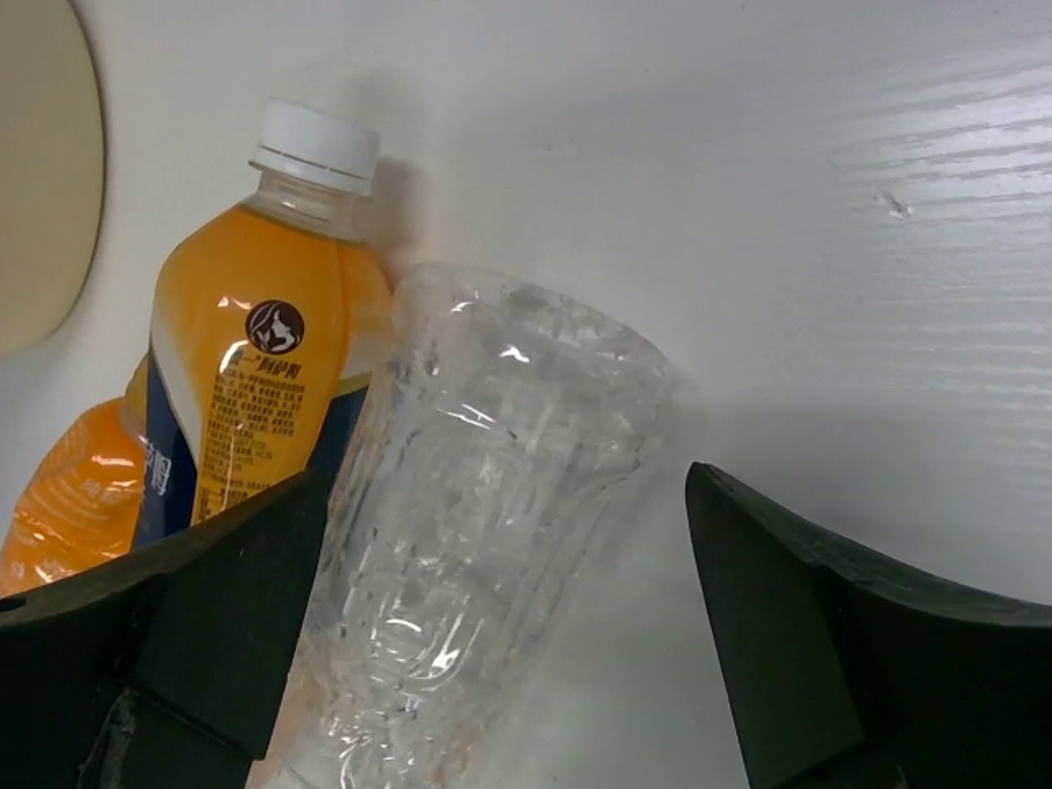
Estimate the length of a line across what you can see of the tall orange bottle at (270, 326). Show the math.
Real size: about 5.5 cm
Edge pixels: (151, 318), (381, 335)
Size in the image = sqrt((381 - 151)^2 + (335 - 318)^2) = 231 px
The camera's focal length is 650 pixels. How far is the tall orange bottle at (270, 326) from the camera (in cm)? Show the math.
Depth = focal length * real size / size in the image = 650 * 5.5 / 231 = 15.5 cm
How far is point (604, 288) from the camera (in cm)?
16.0
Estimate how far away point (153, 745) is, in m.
0.081
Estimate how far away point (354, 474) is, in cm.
18.6
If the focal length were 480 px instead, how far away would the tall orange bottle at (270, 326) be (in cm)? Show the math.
Depth = focal length * real size / size in the image = 480 * 5.5 / 231 = 11.4 cm
